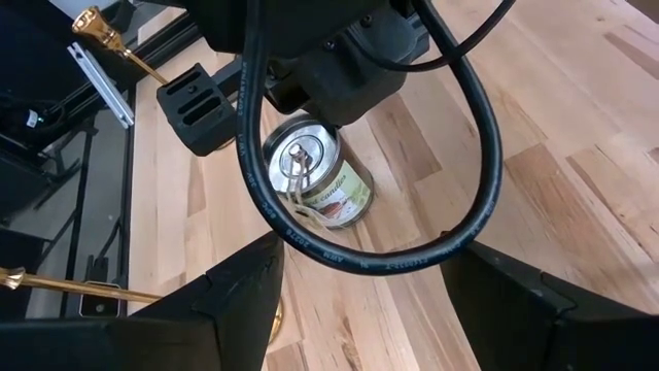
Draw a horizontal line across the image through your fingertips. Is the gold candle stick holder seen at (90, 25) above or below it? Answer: In the image, the gold candle stick holder seen at (90, 25) is above the fingertips.
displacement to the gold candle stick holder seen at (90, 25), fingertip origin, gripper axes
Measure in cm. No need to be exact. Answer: 24 cm left, 9 cm up and 24 cm forward in the hand's frame.
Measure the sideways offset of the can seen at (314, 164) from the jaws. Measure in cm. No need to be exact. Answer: 3 cm left, roughly.
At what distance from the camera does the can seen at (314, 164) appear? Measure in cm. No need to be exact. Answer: Estimated at 26 cm.
